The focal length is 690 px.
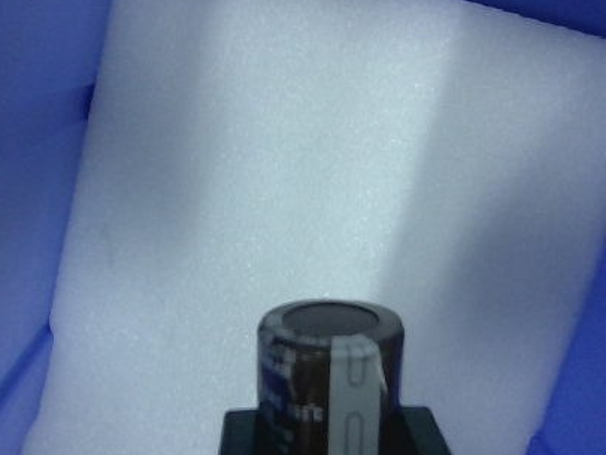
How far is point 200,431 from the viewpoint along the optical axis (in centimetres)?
27.6

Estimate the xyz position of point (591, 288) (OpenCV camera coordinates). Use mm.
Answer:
(112, 24, 272)

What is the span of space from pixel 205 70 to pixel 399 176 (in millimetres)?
80

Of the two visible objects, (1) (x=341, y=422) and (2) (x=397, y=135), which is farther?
(2) (x=397, y=135)

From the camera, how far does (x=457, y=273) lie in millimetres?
267

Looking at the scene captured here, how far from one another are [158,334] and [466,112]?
0.467ft

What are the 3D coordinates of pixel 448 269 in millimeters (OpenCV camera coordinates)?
(55, 16, 266)

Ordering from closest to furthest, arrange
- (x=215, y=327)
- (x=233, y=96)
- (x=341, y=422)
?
(x=341, y=422) → (x=233, y=96) → (x=215, y=327)

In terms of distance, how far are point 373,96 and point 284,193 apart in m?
0.048

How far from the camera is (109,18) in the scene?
0.771ft

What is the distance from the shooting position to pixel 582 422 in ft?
0.876

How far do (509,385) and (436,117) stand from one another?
0.370ft

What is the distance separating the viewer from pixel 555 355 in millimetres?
280

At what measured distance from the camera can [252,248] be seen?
0.258 m

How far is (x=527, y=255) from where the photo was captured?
0.878 feet

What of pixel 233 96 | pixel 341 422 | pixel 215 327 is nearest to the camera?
pixel 341 422

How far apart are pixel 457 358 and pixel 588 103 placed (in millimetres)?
109

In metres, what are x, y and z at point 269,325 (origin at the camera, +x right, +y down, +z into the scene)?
(-0.007, 0.021, 0.146)

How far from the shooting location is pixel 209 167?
0.250 m

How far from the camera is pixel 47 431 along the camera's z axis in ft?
0.904

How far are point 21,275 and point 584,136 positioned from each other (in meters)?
0.202

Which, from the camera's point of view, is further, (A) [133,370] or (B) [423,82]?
(A) [133,370]

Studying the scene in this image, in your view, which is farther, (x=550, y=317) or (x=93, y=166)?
(x=550, y=317)
